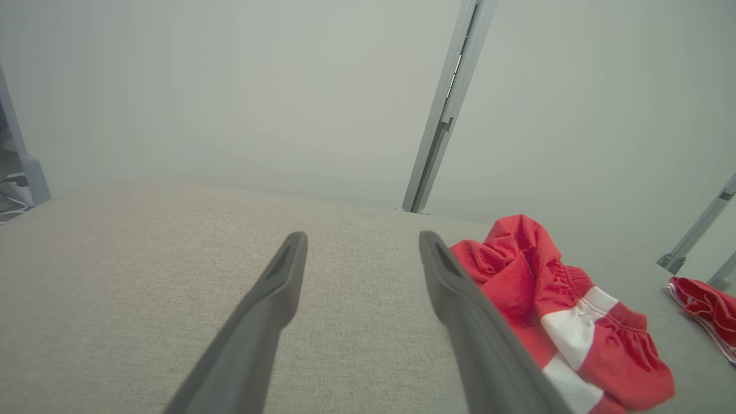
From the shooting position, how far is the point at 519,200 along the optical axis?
0.816m

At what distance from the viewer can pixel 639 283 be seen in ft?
1.411

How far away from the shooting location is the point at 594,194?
0.818 m

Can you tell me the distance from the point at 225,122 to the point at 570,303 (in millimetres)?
710

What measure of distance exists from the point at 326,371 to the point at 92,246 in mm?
263

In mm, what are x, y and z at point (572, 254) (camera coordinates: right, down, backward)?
(339, 54, -464)

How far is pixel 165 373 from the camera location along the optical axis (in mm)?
181

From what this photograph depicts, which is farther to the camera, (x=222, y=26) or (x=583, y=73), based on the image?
(x=583, y=73)

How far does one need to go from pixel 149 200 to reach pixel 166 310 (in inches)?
8.14

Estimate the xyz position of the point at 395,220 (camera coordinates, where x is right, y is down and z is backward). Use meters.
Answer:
(0.041, -0.002, -0.439)

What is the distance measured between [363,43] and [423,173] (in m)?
0.344

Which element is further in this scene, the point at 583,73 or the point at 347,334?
the point at 583,73

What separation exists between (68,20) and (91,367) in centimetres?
73.9

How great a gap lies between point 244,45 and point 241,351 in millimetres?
684

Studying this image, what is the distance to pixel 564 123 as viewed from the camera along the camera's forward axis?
71.0 cm

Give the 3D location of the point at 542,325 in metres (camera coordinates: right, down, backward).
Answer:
(0.144, 0.085, -0.231)

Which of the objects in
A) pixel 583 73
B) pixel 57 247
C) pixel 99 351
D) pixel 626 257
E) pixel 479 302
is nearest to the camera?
pixel 479 302

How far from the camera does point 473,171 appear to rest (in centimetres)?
76.3

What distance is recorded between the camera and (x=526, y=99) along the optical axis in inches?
26.60

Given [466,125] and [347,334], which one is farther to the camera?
[466,125]

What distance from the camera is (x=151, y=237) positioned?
0.289m

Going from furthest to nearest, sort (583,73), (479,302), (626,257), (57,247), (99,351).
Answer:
(583,73)
(626,257)
(57,247)
(99,351)
(479,302)

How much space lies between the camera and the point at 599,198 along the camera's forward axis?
32.47 inches
